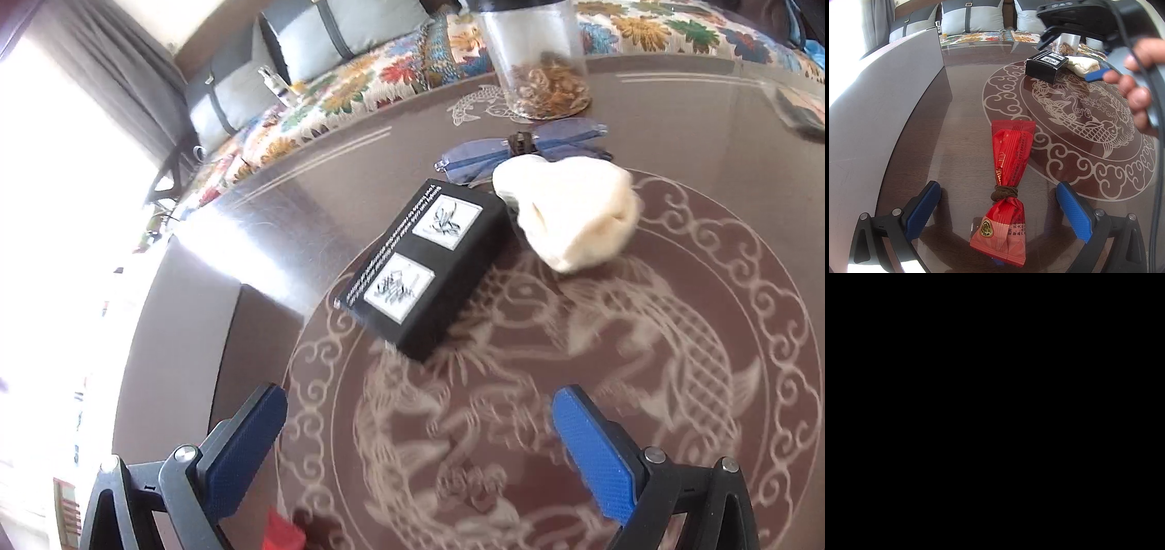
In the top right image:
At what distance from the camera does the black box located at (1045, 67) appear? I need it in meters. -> Approximately 0.202 m.
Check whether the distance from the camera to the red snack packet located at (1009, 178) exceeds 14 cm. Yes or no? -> No.
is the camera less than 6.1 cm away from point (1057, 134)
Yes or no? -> No.
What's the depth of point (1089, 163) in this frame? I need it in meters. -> Approximately 0.125 m.
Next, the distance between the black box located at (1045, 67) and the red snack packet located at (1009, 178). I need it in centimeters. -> Approximately 19.6 cm.
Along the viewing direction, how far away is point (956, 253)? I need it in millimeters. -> Approximately 77 mm.
